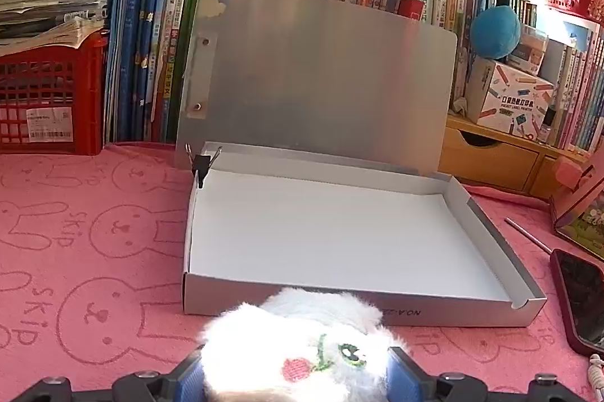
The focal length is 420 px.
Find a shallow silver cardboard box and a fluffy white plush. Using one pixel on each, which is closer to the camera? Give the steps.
Shallow silver cardboard box: at (274, 217), depth ≈ 39.5 cm
Fluffy white plush: at (296, 369), depth ≈ 13.3 cm
Depths: 13.3 < 39.5
Answer: fluffy white plush
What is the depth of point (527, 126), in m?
0.545
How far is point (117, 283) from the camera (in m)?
0.286
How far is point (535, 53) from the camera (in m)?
0.487
